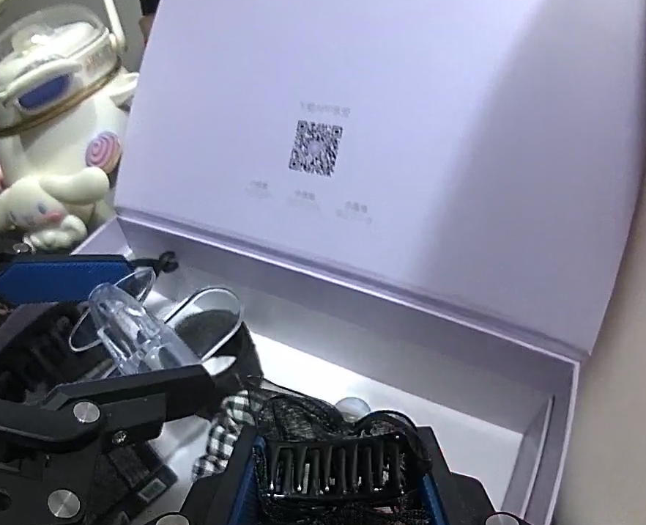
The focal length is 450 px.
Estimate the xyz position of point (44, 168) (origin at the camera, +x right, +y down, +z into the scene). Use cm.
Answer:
(-14.0, -5.2, 19.4)

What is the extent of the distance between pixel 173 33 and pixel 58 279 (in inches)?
5.04

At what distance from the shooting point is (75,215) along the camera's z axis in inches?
8.10

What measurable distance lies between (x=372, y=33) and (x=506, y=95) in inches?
2.11

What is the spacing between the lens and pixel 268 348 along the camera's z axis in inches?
8.25

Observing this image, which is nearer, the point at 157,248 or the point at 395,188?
the point at 395,188

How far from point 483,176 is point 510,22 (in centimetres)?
5.6

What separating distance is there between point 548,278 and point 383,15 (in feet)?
0.356

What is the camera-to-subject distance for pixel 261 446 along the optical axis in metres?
0.105

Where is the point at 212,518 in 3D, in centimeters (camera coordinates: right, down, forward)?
(-2.2, 4.9, 7.6)

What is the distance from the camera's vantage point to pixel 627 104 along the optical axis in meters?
0.114

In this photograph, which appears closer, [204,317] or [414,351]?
[414,351]

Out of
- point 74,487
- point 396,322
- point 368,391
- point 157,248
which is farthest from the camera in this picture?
point 157,248

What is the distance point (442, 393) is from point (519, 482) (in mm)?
51

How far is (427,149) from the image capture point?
0.476 ft

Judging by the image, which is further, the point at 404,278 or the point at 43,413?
the point at 404,278

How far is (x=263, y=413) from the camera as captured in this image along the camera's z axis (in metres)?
0.118

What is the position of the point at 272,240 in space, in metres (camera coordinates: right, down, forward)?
(-0.020, -0.009, 0.174)

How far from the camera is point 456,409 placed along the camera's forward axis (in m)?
0.177

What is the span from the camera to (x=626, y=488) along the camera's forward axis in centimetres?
10.2

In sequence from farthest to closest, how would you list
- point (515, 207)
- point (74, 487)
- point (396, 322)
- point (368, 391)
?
point (368, 391) → point (396, 322) → point (515, 207) → point (74, 487)

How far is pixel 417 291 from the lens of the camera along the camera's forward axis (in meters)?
0.152

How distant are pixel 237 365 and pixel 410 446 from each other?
0.098m
